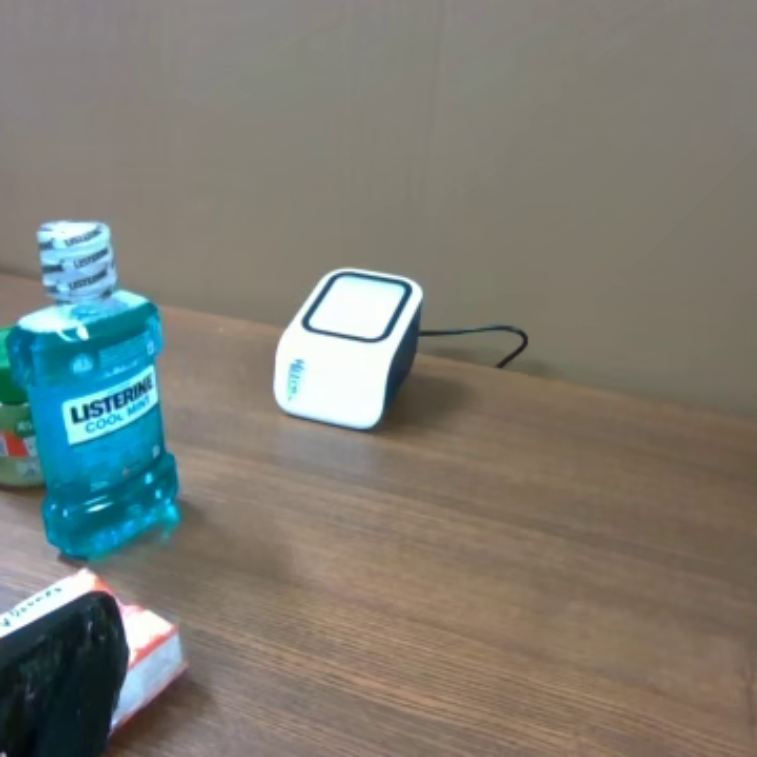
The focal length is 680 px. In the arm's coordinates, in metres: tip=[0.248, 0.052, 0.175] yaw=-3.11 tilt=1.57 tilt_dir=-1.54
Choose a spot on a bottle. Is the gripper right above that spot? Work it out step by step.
Bottle: pixel (104, 411)
Going straight down, the gripper lands: below the picture
Error right in the picture ≈ -0.169 m
Error up in the picture ≈ 0.230 m
Picture right, in the arm's axes = (cos(yaw), sin(yaw)) = (cos(-3.11), sin(-3.11)) = (-1.000, -0.032)
Picture up, in the arm's axes = (-sin(yaw), cos(yaw)) = (0.032, -1.000)
Move = error right × picture right + error up × picture up = -0.169 × (-1.000, -0.032) + 0.230 × (0.032, -1.000) = (0.176, -0.225) m
Goal = tip + move = (0.248, 0.052) + (0.176, -0.225) = (0.424, -0.173) m
Length of the move = √(0.176² + (-0.225)²) = 0.286 m
Lined up (within 0.02 m)? 0.286 ≥ 0.02, so no
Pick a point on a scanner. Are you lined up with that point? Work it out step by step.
Scanner: pixel (348, 345)
Going straight down, the gripper lands: below the picture
Error right in the picture ≈ -0.069 m
Error up in the picture ≈ 0.398 m
Picture right, in the arm's axes = (cos(yaw), sin(yaw)) = (cos(-3.11), sin(-3.11)) = (-1.000, -0.032)
Picture up, in the arm's axes = (-sin(yaw), cos(yaw)) = (0.032, -1.000)
Move = error right × picture right + error up × picture up = -0.069 × (-1.000, -0.032) + 0.398 × (0.032, -1.000) = (0.082, -0.396) m
Goal = tip + move = (0.248, 0.052) + (0.082, -0.396) = (0.330, -0.344) m
Length of the move = √(0.082² + (-0.396)²) = 0.404 m
Lined up (within 0.02 m)? 0.404 ≥ 0.02, so no
